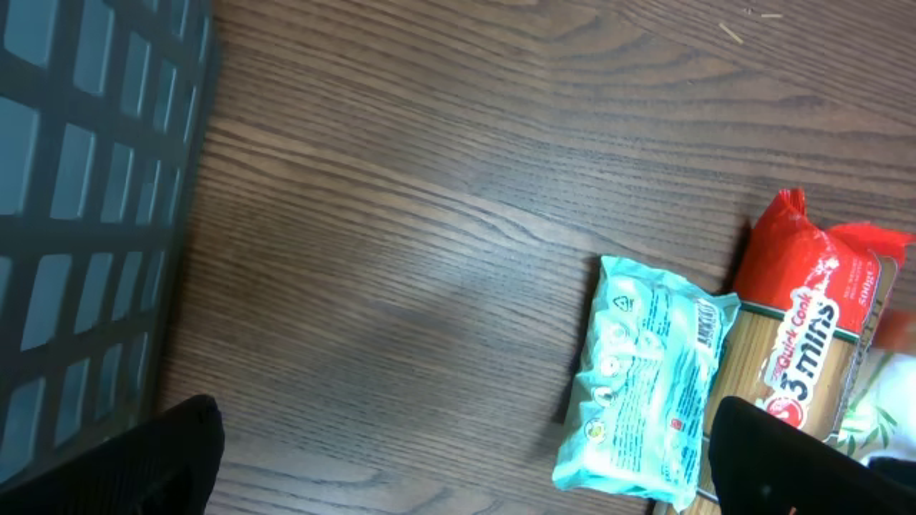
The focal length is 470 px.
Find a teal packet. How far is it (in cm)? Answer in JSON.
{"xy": [660, 324], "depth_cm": 25.0}
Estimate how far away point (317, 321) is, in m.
0.258
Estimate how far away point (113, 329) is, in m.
0.190
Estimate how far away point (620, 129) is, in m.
0.273
